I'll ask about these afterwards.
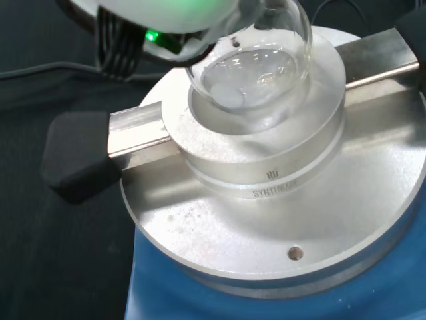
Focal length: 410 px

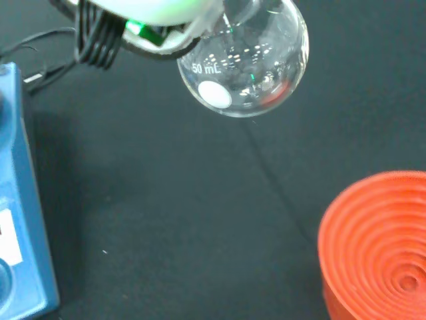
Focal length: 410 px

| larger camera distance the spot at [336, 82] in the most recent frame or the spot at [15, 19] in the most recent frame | spot at [15, 19] in the most recent frame |
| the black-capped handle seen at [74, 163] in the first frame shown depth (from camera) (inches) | 6.9 |
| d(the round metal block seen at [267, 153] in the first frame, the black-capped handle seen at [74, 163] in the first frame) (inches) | 3.3 |
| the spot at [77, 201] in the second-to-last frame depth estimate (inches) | 7.1 |
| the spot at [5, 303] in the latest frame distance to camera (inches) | 10.4 |
